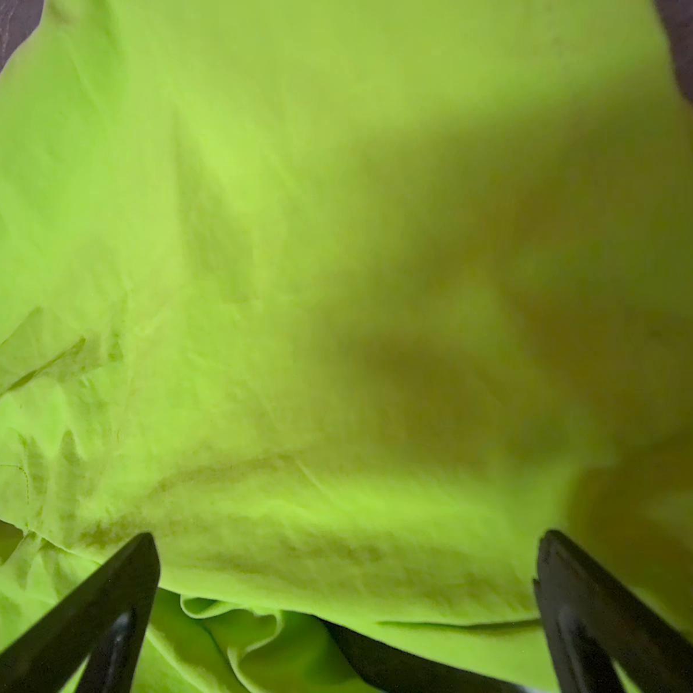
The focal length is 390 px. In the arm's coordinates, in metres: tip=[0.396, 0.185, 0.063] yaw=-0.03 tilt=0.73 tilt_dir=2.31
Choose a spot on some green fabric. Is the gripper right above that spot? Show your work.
Green fabric: pixel (350, 292)
Where the gripper would land: (395, 509)
Error right in the image ≈ -0.017 m
Error up in the image ≈ 0.067 m
Image right, in the arm's axes = (cos(yaw), sin(yaw)) = (cos(-0.03), sin(-0.03)) = (1.000, -0.030)
Image up, in the arm's axes = (-sin(yaw), cos(yaw)) = (0.030, 1.000)
Move = error right × image right + error up × image up = -0.017 × (1.000, -0.030) + 0.067 × (0.030, 1.000) = (-0.015, 0.068) m
Target = tip + move = (0.396, 0.185) + (-0.015, 0.068) = (0.381, 0.253) m
Distance to move = √((-0.015)² + 0.068²) = 0.070 m
Lined up (within 0.02 m)? 0.070 ≥ 0.02, so no
